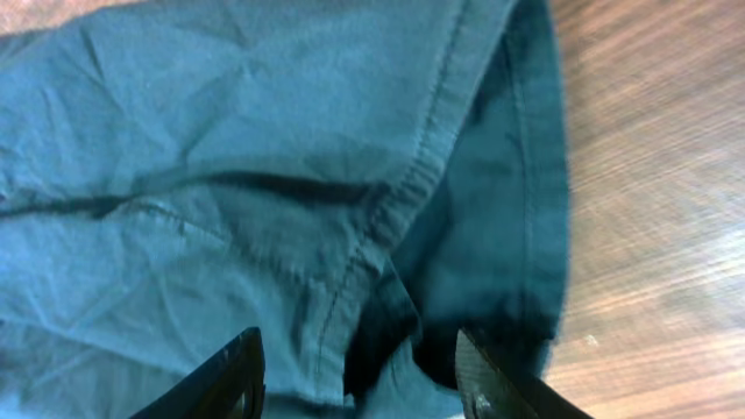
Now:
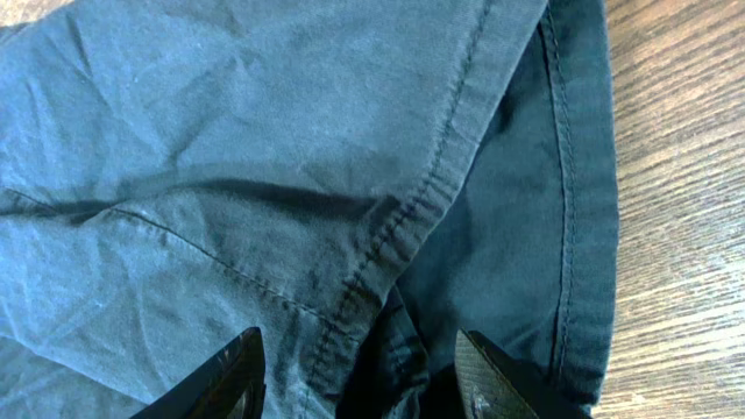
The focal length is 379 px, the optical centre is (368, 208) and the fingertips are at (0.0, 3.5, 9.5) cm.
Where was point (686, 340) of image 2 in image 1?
[626, 288]
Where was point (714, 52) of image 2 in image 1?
[642, 54]
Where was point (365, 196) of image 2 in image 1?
[360, 182]
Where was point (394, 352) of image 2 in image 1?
[388, 311]
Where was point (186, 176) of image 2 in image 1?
[196, 170]
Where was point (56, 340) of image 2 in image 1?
[86, 323]
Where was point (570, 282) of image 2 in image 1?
[533, 247]
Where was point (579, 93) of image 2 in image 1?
[536, 92]
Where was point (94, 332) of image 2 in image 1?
[122, 313]
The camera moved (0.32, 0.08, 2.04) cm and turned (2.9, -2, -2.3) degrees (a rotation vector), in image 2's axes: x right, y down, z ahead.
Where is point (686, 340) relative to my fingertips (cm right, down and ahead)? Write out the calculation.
Match in image 1: (626, 288)
Lens distortion: small
With the camera's turn undone = (626, 288) rotated by (-2.9, 2, 2.3) degrees = (645, 322)
Disparity in x = 645 − 686 = -41 px
Pixels from centre = 645 − 368 = 277 px
Depth = (focal length × move right − pixels from centre × move ahead) / disparity = (379 × 0.32 − 277 × 2.04) / (-41) = (121.28 − 565.08) / (-41) = -443.8 / (-41) = 10.8 cm
Right of the camera = (x − centre x) × depth / focal length = (686 − 368) × 10.8 / 379 = 9.1 cm
Down from the camera = (y − centre y) × depth / focal length = (340 − 208) × 10.8 / 379 = 3.8 cm
Offset = (right, down, depth) − fingertips = (9.1, 3.8, 10.8) − (0.0, 3.5, 9.5) = (9.1, 0.3, 1.3) cm
Is that point where the fingertips would close? no
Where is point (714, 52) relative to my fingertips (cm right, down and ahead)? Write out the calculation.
Match in image 1: (642, 54)
Lens distortion: small
With the camera's turn undone = (642, 54) rotated by (-2.9, 2, 2.3) degrees = (663, 84)
Disparity in x = 663 − 714 = -51 px
Pixels from centre = 663 − 368 = 295 px
Depth = (focal length × move right − pixels from centre × move ahead) / disparity = (379 × 0.32 − 295 × 2.04) / (-51) = (121.28 − 601.8) / (-51) = -480.52 / (-51) = 9.4 cm
Right of the camera = (x − centre x) × depth / focal length = (714 − 368) × 9.4 / 379 = 8.6 cm
Down from the camera = (y − centre y) × depth / focal length = (52 − 208) × 9.4 / 379 = -3.9 cm
Offset = (right, down, depth) − fingertips = (8.6, -3.9, 9.4) − (0.0, 3.5, 9.5) = (8.6, -7.4, -0.1) cm
Is that point where the fingertips would close? no
